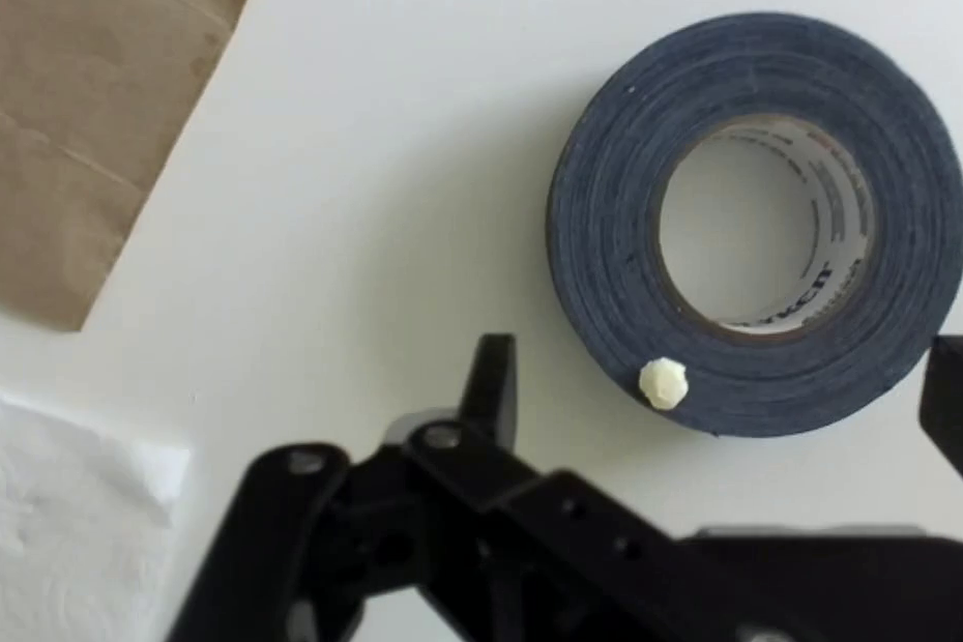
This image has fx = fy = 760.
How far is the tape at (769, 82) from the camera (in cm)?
27.8
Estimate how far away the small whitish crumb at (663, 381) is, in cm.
26.3
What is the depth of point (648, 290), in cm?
27.1
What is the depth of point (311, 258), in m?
0.31
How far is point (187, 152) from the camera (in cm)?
30.2
